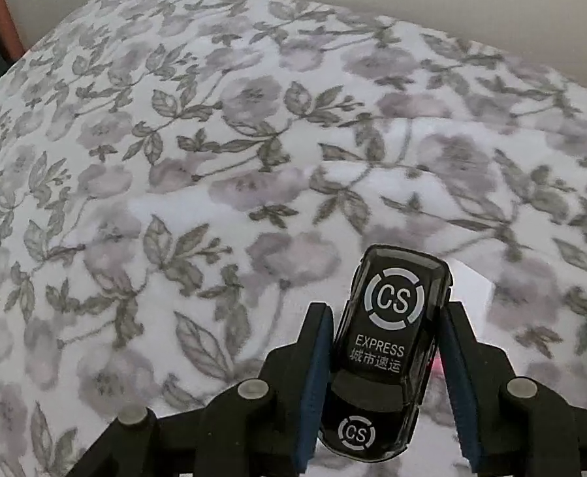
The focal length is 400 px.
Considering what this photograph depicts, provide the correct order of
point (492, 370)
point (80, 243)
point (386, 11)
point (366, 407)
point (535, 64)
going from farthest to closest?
1. point (386, 11)
2. point (535, 64)
3. point (80, 243)
4. point (366, 407)
5. point (492, 370)

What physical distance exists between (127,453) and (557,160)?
0.366m

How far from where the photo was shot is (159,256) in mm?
307

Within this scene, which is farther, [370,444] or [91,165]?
[91,165]

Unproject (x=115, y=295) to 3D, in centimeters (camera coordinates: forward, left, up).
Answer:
(29.6, 14.3, -4.6)

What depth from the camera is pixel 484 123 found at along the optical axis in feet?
1.039

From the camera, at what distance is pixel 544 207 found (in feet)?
0.898

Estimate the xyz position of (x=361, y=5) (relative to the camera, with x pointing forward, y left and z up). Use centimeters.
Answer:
(45.1, -7.6, 30.1)

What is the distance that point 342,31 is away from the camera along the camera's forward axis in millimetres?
415

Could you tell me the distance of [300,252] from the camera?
29.2 centimetres

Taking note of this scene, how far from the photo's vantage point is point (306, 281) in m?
0.281

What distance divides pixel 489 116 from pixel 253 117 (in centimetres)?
22.4

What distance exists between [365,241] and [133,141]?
0.835 ft

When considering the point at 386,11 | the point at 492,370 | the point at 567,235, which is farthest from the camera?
the point at 386,11

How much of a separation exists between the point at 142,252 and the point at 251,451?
0.877 ft

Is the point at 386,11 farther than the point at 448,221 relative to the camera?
Yes

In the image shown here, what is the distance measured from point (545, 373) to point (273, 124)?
304 millimetres

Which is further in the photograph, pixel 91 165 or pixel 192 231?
pixel 91 165

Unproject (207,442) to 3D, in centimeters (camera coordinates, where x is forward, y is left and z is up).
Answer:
(7.0, 1.8, -3.9)

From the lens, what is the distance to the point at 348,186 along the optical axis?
0.307 meters

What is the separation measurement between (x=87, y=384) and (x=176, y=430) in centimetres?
23.8

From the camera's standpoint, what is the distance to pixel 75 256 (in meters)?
0.320

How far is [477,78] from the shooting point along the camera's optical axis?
0.355m
